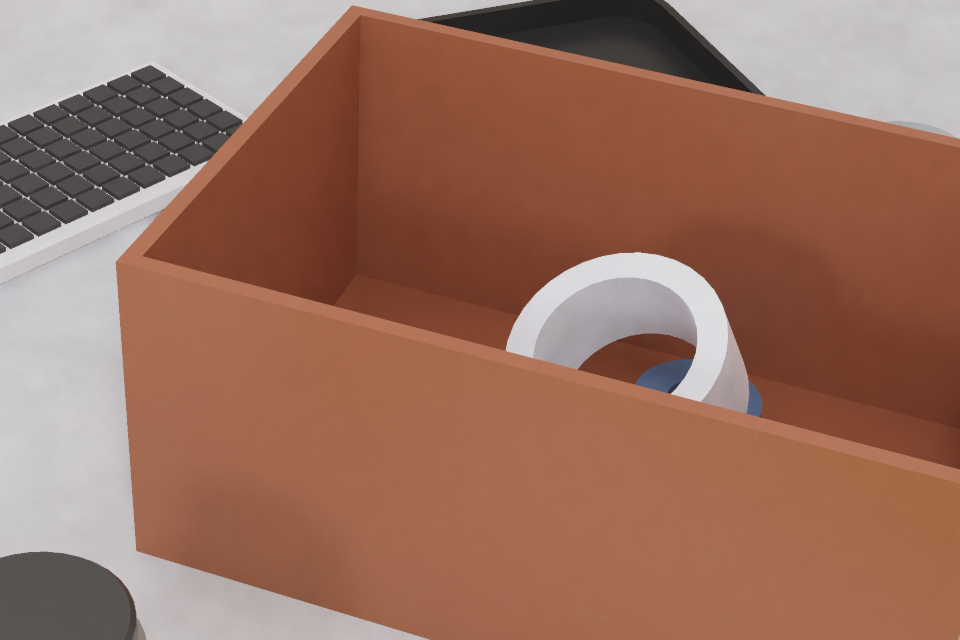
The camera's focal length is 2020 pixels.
Input: Find the distance between point (x=263, y=215) and the camera. Measure in mm. Answer in JSON.
Output: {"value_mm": 1001}
Input: Tell me whether point (x=603, y=156) is closer to the camera than point (x=926, y=621). Answer in JSON.
Output: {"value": false}
Input: dist point (x=597, y=145) to point (x=603, y=156)? Measure in mm. Answer in JSON.
Output: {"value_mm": 7}
Input: depth of point (x=245, y=37)
Measure in mm. Answer in JSON.
Output: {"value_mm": 1386}
Input: Range to point (x=597, y=145)? Measure in mm. Answer in JSON.
Output: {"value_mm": 1056}
Input: Does point (x=436, y=3) lie farther from the camera than point (x=679, y=282)? Answer in JSON.
Output: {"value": true}
Input: So how far is point (x=679, y=282) from point (x=436, y=3)? Measure in mm. Answer in JSON.
Output: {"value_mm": 577}
